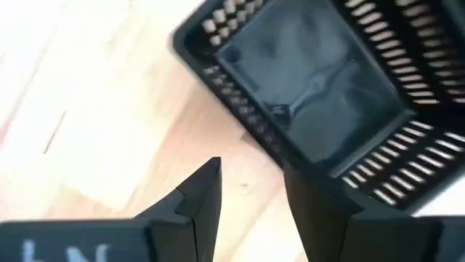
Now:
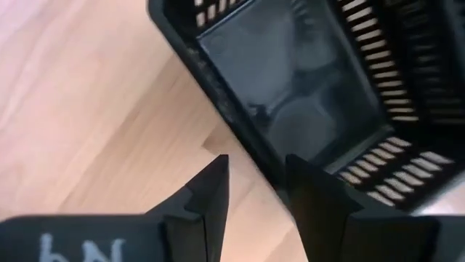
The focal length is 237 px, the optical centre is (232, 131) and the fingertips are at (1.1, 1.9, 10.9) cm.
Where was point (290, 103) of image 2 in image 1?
[310, 99]
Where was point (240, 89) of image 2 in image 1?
[263, 92]
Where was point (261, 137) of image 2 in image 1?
[282, 135]
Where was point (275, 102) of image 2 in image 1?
[297, 99]
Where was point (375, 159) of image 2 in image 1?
[397, 144]
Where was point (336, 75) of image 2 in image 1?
[351, 67]
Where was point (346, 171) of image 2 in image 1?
[369, 158]
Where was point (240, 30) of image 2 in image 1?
[254, 40]
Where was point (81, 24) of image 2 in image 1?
[135, 48]
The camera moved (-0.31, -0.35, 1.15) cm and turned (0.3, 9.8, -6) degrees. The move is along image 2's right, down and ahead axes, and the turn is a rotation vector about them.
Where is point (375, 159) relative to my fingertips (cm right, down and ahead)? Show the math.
In image 1: (397, 144)
Lens distortion: too large to triangulate
Depth by eye ~ 16.0 cm
Right of the camera = (x - centre x) * depth / focal length = (375 - 232) * 16.0 / 237 = 9.7 cm
Down from the camera = (y - centre y) * depth / focal length = (159 - 131) * 16.0 / 237 = 1.9 cm
From the fingertips = (right, down, depth) - fingertips = (9.7, 1.9, 16.0) - (1.1, 1.9, 10.9) = (8.6, 0.0, 5.1) cm
If I closed now, would that point be between the fingertips? no
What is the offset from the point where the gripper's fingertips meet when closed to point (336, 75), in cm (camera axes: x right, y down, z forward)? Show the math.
In image 1: (351, 67)
Lens distortion: too large to triangulate
Depth by eye ~ 15.6 cm
Right of the camera = (x - centre x) * depth / focal length = (336 - 232) * 15.6 / 237 = 6.8 cm
Down from the camera = (y - centre y) * depth / focal length = (75 - 131) * 15.6 / 237 = -3.7 cm
From the fingertips = (right, down, depth) - fingertips = (6.8, -3.7, 15.6) - (1.1, 1.9, 10.9) = (5.7, -5.6, 4.7) cm
If I closed now, would that point be between the fingertips? no
